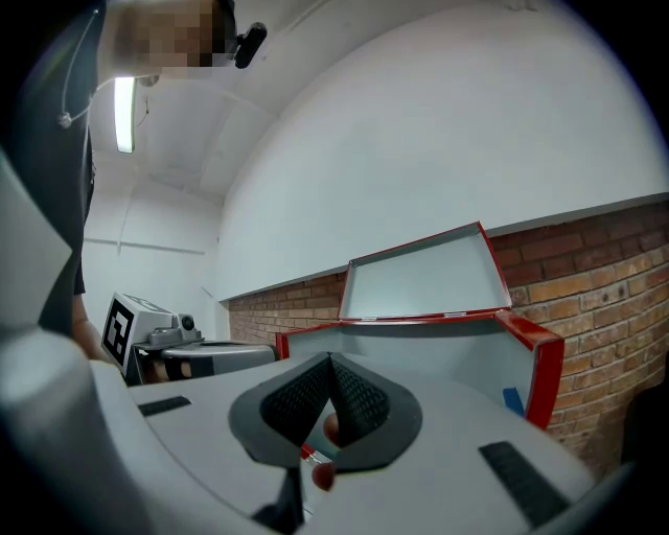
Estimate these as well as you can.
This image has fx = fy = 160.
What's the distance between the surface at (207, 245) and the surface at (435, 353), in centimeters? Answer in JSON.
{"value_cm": 261.1}
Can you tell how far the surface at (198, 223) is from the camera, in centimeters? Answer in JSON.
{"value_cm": 181.0}
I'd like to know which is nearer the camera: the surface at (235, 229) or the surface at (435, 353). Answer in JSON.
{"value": "surface at (435, 353)"}
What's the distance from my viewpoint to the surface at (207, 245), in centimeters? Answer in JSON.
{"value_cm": 187.1}
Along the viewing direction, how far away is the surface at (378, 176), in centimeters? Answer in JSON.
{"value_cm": 46.7}
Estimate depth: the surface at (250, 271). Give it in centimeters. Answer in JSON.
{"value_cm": 105.6}
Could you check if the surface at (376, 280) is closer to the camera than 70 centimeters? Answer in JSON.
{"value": true}
